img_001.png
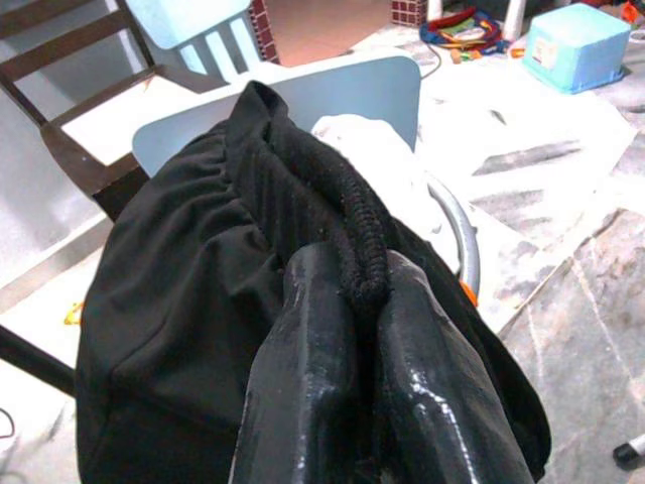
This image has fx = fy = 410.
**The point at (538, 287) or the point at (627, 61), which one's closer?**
the point at (538, 287)

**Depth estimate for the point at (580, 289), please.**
~918 mm

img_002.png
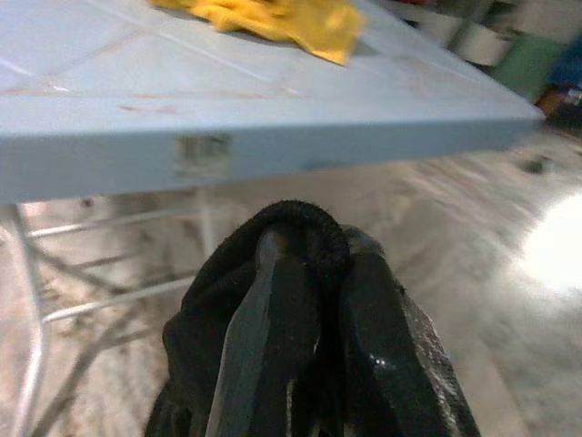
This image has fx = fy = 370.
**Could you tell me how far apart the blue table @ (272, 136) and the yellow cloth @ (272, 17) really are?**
~140 mm

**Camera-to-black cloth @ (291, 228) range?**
~90 mm

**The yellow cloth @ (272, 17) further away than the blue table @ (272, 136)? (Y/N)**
Y

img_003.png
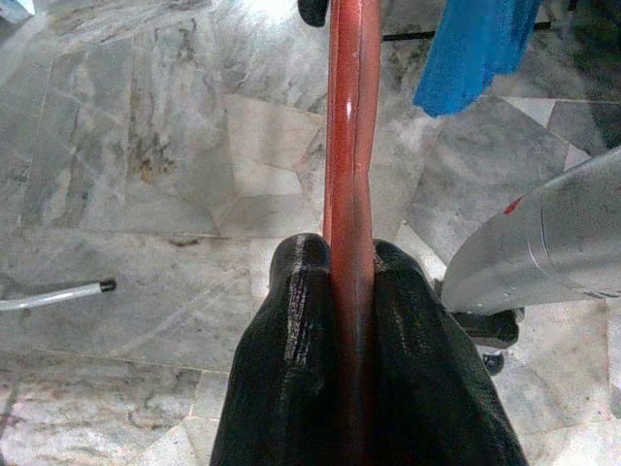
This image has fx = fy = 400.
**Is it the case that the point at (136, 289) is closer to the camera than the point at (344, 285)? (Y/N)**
N

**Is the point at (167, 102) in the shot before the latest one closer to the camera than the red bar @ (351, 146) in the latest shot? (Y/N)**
N

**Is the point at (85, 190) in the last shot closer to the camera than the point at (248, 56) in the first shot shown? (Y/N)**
Y

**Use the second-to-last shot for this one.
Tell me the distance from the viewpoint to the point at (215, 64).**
~283 mm

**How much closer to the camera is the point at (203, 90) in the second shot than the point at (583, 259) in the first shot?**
715 mm

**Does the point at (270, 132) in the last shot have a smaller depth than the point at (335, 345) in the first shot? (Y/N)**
N

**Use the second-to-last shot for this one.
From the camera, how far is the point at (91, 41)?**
~265 mm

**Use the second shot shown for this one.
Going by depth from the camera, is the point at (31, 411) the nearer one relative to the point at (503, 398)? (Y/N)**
Y

